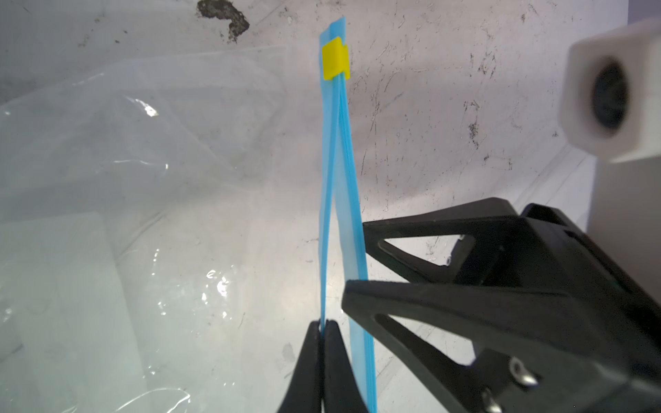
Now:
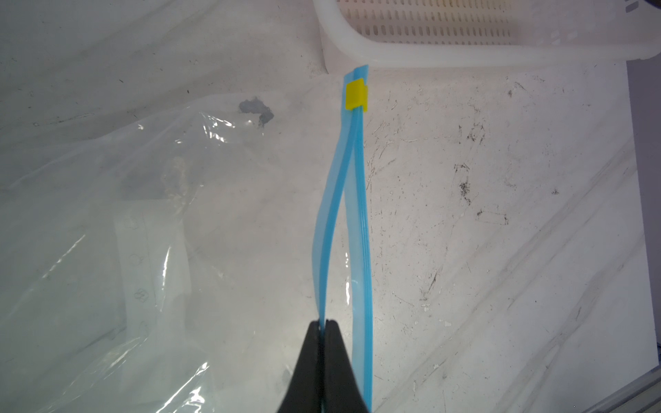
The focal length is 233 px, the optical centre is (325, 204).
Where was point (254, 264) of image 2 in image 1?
[238, 227]
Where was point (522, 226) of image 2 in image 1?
[523, 171]
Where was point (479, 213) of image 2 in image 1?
[486, 158]
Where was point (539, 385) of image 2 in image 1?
hidden
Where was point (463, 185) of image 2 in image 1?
[472, 126]
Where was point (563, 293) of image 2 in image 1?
hidden
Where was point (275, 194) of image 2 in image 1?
[259, 136]
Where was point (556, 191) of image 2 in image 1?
[556, 133]
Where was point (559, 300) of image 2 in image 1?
hidden
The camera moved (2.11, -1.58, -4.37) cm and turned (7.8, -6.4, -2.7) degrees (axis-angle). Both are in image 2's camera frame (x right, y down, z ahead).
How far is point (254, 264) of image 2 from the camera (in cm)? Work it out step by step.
Same point in image 1: (238, 227)
Lens distortion: small
Corrected for the turn = (238, 227) rotated by (-7.8, 6.4, 2.7) degrees = (263, 255)
Parallax in x = 263 - 254 = 9 px, too small to triangulate
Depth ≈ 22.0 cm
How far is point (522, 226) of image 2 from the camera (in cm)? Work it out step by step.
Same point in image 1: (523, 171)
Lens distortion: small
Corrected for the turn = (523, 171) rotated by (-7.8, 6.4, 2.7) degrees = (572, 212)
Parallax in x = 572 - 522 = 50 px
Pixels from centre = 572 - 325 = 247 px
Depth = (focal length × move right - pixels from centre × move ahead) / parallax = (233 × 2.11 - 247 × (-4.37)) / 50 = (491.63 - (-1079.39)) / 50 = 1571.02 / 50 = 31.4 cm
